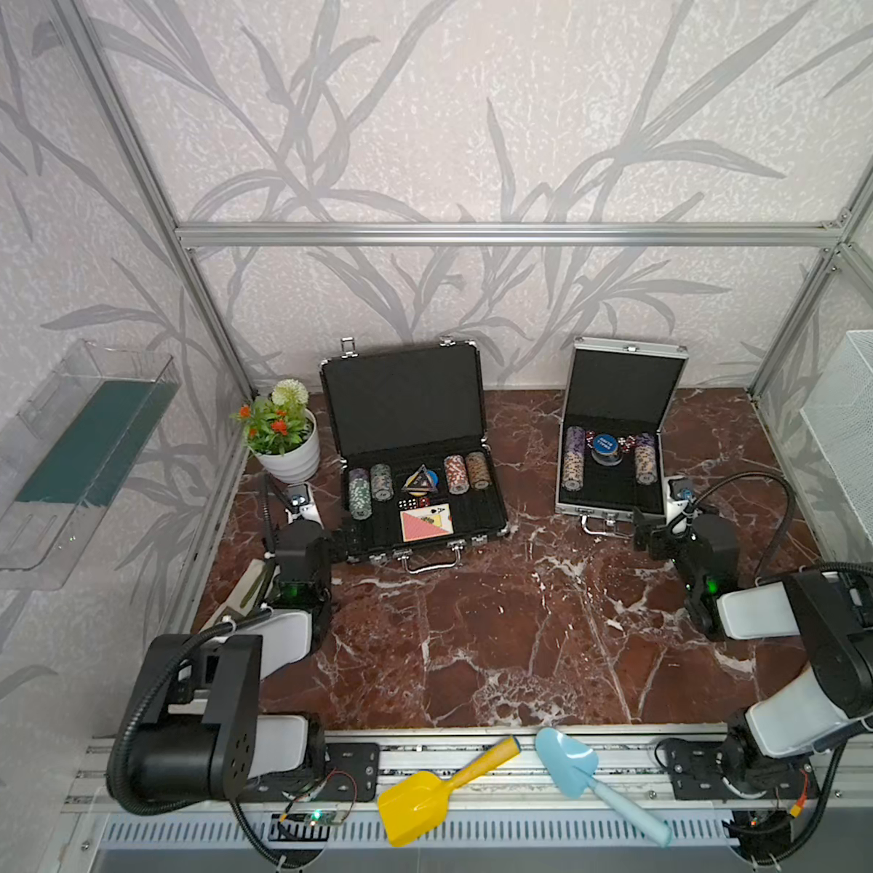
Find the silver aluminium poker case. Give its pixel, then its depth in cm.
(620, 396), 102.3 cm
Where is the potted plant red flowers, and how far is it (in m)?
(283, 433), 0.965 m
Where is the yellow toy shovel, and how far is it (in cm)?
(414, 805), 72.0 cm
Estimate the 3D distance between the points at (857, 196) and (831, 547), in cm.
63.3
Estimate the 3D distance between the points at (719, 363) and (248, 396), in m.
1.09
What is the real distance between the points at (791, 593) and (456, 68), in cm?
81.4
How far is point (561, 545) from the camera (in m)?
0.99
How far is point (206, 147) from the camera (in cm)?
86.0
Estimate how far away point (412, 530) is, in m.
0.97
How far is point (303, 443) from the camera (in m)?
0.99
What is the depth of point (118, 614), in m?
0.84
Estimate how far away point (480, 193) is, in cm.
92.5
